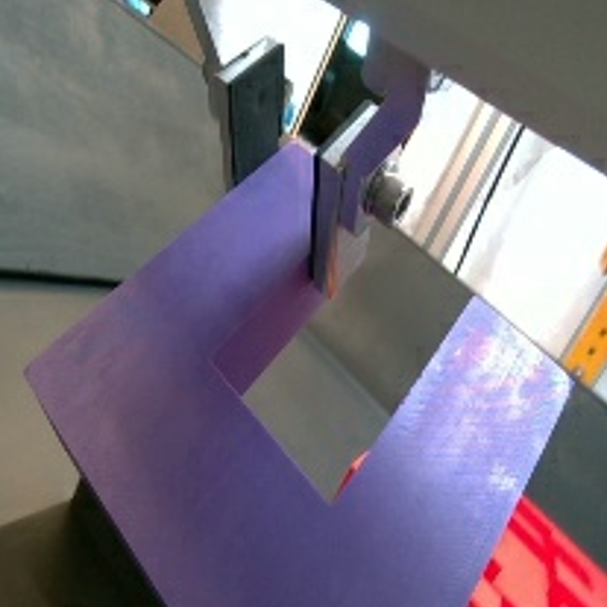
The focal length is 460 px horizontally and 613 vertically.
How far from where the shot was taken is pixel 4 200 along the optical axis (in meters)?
0.286

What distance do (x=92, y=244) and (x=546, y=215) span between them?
559 mm

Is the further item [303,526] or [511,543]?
[511,543]

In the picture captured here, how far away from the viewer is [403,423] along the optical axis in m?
0.159

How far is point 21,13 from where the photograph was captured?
1.062 ft

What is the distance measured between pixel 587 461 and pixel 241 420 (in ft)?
1.561

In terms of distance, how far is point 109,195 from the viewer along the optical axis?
37.3cm

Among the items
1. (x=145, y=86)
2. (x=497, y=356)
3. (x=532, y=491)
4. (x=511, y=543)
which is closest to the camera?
(x=497, y=356)

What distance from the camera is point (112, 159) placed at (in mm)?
382

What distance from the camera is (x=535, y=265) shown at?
0.626 meters

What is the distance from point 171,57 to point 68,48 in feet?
0.475

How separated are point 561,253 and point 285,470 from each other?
1.897 ft

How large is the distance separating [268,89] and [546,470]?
1.496 feet

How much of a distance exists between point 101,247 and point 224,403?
0.248 m

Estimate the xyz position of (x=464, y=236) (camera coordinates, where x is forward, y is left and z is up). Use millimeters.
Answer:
(657, -223, 70)

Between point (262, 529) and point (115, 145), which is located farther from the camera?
point (115, 145)

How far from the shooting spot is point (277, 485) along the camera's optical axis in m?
0.144

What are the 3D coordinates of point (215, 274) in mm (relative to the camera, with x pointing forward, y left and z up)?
(182, 35, 9)

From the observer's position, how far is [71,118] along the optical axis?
349 millimetres

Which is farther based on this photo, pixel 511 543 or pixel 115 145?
pixel 115 145

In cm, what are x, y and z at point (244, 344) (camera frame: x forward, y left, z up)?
(18.1, 2.4, -1.2)

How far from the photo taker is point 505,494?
151 millimetres

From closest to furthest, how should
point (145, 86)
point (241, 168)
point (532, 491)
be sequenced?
point (241, 168) < point (145, 86) < point (532, 491)
